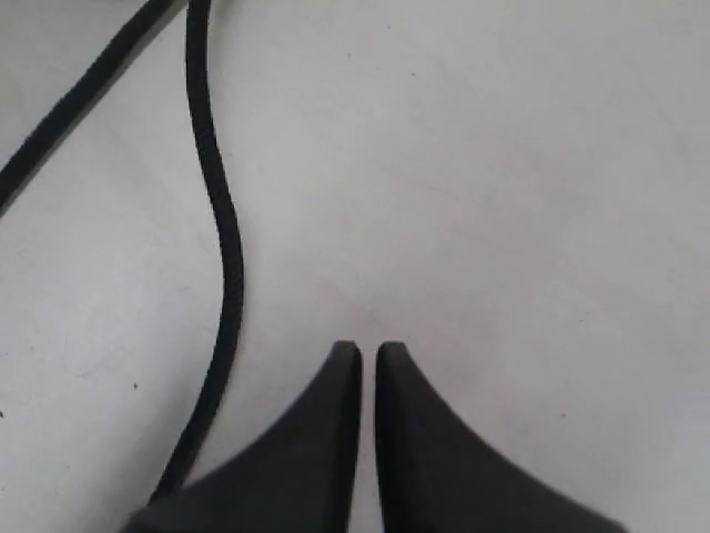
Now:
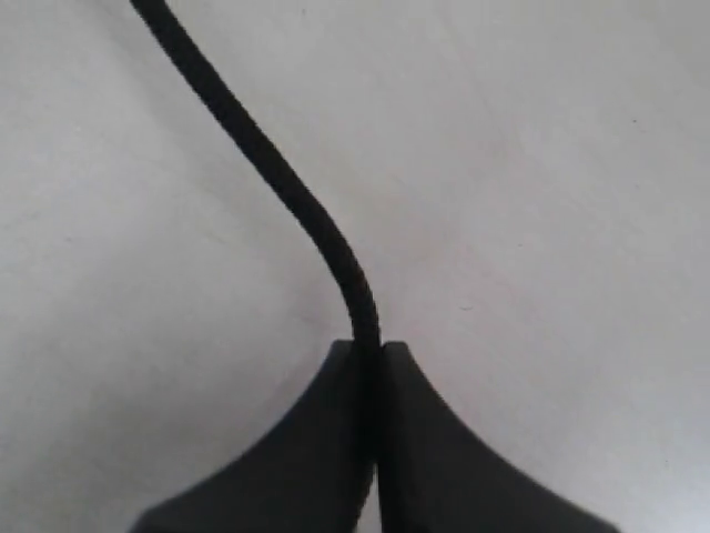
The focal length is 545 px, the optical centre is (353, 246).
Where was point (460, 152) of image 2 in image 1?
[639, 151]
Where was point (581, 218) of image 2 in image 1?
out of view
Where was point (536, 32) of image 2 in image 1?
[689, 46]
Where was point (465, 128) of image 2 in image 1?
[640, 131]
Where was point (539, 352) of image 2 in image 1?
out of view
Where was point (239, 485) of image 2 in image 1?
on the gripper
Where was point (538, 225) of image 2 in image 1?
out of view
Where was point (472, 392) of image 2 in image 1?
[675, 349]
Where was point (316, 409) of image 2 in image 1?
on the gripper
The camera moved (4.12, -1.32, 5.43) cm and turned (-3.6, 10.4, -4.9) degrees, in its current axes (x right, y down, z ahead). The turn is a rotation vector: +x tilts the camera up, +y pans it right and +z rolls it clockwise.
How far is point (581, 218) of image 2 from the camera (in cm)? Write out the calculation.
In image 1: out of view, so can't triangulate
Depth: about 20.3 cm
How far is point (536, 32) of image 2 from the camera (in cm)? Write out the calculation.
In image 1: (689, 46)
Lens distortion: small
Without the rotation = (689, 46) rotated by (3.6, -10.4, 4.9) degrees = (586, 50)
Shift in x = 586 - 536 = 50 px
Pixels from centre = 586 - 353 = 233 px
Depth = (focal length * move right - pixels from centre * move ahead) / shift = (545 * 4.12 - 233 * 5.43) / 50 = (2245.4 - 1265.19) / 50 = 980.21 / 50 = 19.6 cm
